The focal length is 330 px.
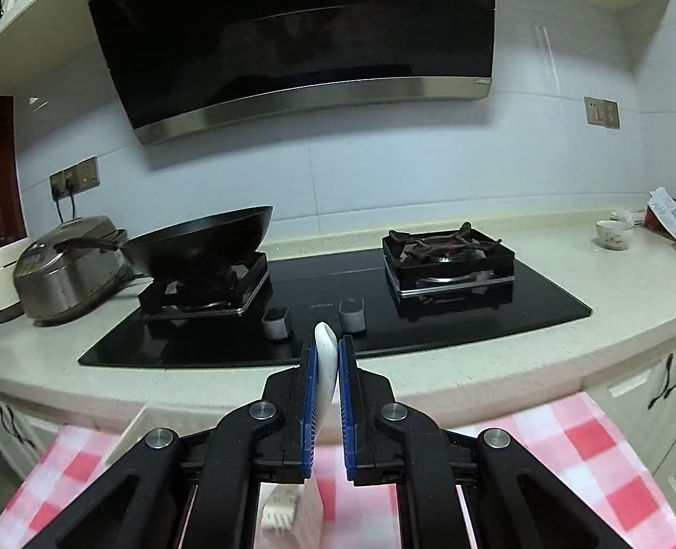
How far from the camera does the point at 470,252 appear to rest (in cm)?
54.8

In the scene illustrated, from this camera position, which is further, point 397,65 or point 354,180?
point 354,180

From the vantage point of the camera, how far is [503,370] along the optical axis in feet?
1.031

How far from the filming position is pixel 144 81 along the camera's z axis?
57.7cm

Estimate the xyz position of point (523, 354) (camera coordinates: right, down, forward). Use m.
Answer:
(0.215, 0.093, 0.332)

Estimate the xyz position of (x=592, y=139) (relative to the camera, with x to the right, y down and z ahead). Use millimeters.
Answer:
(829, -428, 762)

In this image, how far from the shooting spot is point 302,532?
18.9 centimetres

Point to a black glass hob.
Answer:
[325,309]

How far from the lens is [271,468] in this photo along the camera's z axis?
0.227 feet

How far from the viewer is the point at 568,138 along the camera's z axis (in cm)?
76.9

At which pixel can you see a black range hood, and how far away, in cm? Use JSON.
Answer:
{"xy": [293, 21], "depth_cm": 53.0}

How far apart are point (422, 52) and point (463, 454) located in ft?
2.511

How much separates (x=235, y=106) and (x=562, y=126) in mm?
930

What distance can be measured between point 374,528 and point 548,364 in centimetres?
25.2

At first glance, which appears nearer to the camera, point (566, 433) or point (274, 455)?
point (274, 455)

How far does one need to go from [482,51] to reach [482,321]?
614 millimetres

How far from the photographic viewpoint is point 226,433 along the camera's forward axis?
0.238ft

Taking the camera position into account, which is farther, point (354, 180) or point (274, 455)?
point (354, 180)

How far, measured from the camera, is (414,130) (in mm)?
784
